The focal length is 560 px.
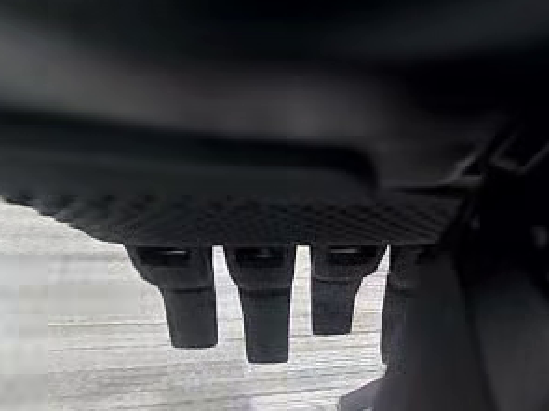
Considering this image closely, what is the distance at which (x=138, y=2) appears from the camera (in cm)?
5.2

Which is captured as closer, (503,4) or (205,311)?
(503,4)

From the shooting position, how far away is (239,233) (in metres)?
0.090

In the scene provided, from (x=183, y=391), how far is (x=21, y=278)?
0.181m

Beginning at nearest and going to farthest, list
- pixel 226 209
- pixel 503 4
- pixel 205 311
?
pixel 503 4 < pixel 226 209 < pixel 205 311

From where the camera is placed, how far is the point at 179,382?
0.528 meters

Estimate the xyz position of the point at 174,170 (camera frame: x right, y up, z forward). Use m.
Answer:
(-0.012, 0.004, 0.068)

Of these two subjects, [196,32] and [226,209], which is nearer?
[196,32]

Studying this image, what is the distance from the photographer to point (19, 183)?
72mm

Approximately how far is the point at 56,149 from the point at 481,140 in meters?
0.046

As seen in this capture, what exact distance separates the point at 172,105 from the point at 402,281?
0.070 metres

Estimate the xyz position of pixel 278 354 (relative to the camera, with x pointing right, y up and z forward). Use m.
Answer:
(0.001, -0.048, 0.178)

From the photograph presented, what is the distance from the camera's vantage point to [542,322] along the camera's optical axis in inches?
1.89

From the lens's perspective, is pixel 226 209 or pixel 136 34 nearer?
pixel 136 34

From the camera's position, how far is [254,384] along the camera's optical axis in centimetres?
54.1

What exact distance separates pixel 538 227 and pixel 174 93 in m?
0.039

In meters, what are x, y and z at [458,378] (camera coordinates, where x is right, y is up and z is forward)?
(0.018, -0.017, 0.053)

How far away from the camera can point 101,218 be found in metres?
0.084

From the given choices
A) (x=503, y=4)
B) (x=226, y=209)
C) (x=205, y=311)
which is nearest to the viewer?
(x=503, y=4)

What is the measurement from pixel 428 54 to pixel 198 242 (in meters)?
0.053

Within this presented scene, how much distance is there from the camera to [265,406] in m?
0.536

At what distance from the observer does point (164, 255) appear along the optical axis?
127 millimetres
